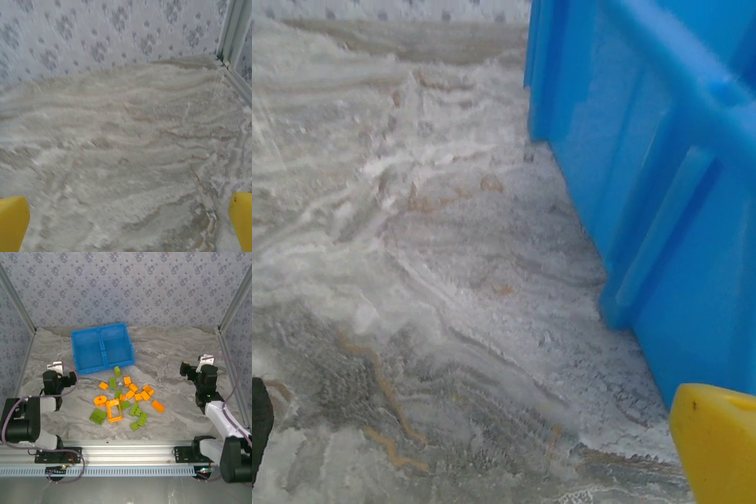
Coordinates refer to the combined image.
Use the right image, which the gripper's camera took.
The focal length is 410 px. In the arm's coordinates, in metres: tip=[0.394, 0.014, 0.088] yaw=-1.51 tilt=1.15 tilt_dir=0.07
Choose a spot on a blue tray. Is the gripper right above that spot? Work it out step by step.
Blue tray: at (675, 210)
Where the gripper would land: (467, 479)
Gap right in the image ≈ 0.067 m
Gap up in the image ≈ 0.062 m
Image right, in the arm's axes = (cos(yaw), sin(yaw)) = (cos(-1.51), sin(-1.51)) = (0.061, -0.998)
Image up, in the arm's axes = (-sin(yaw), cos(yaw)) = (0.998, 0.061)
Move = gap right × image right + gap up × image up = 0.067 × (0.061, -0.998) + 0.062 × (0.998, 0.061) = (0.066, -0.063) m
Target = tip + move = (0.394, 0.014) + (0.066, -0.063) = (0.460, -0.049) m
Distance to move = √(0.066² + (-0.063)²) = 0.091 m
Lined up (within 0.02 m)? 0.091 ≥ 0.02, so no
